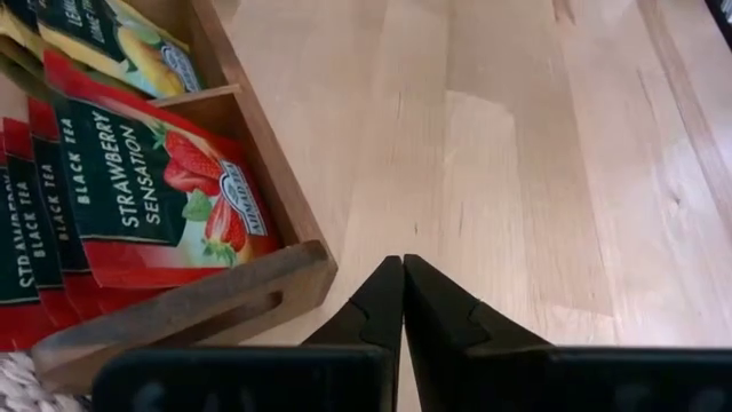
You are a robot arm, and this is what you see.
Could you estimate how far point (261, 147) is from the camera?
Around 133 millimeters.
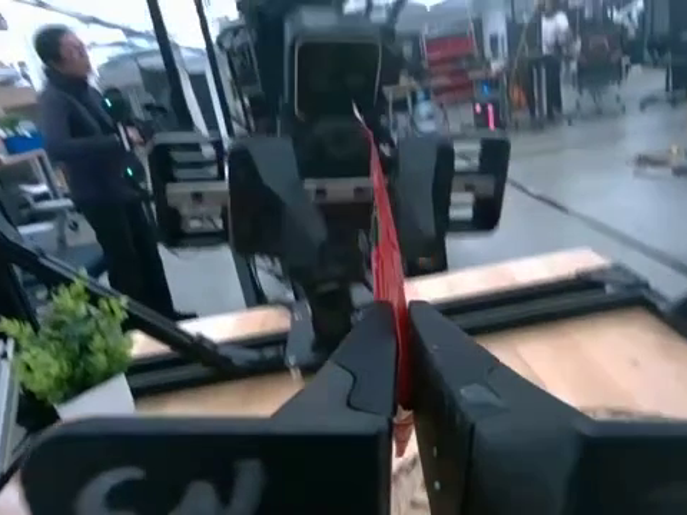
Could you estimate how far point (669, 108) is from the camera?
Around 4184 millimeters.
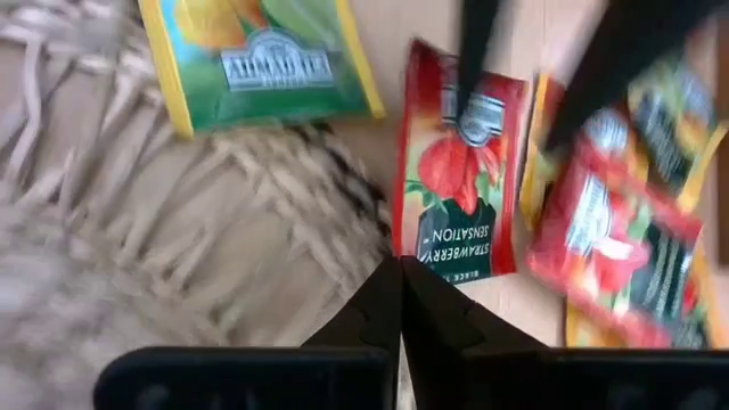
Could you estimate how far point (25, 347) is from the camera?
Around 81 millimeters.
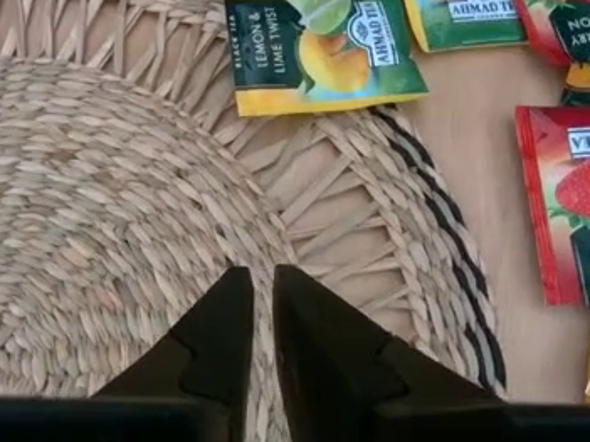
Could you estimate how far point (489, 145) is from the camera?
Around 221 millimeters.
